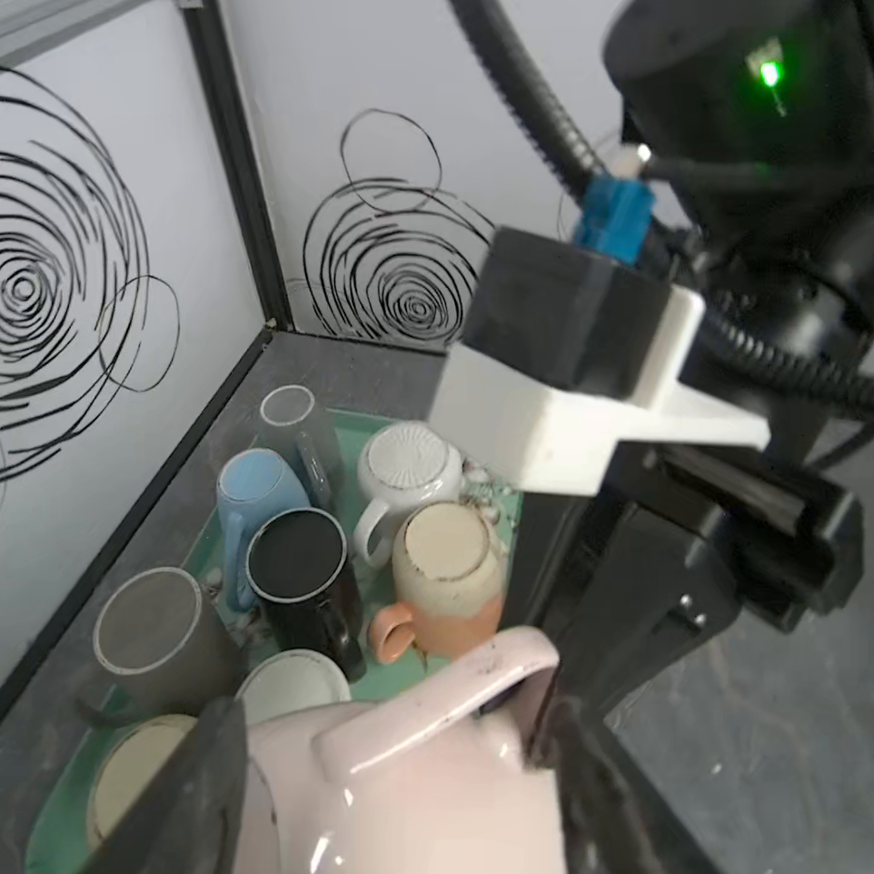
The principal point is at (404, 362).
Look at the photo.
**Question:** Describe the thin handle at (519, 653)'s position with the gripper's fingertips as the reference point: three values x, y, z in inches, camera axes x right, y down, z forward.
**Answer:** (1.4, 0.9, 3.1)

